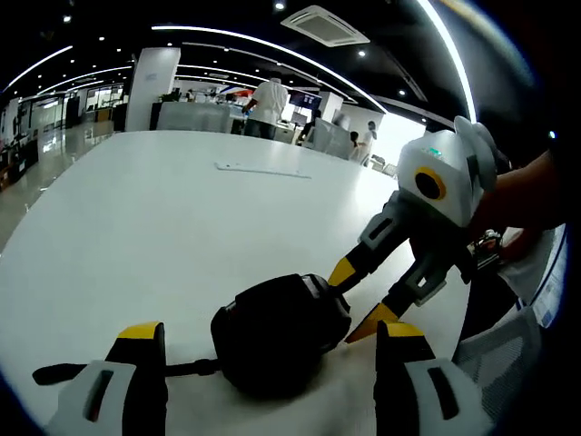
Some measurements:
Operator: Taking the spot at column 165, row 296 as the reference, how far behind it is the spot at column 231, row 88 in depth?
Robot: 4.957 m.
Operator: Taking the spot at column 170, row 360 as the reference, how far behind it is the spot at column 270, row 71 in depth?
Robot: 4.726 m.
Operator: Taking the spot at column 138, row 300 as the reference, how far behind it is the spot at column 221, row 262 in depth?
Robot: 0.069 m.
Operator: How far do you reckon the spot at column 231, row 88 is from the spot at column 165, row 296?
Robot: 7.142 m.
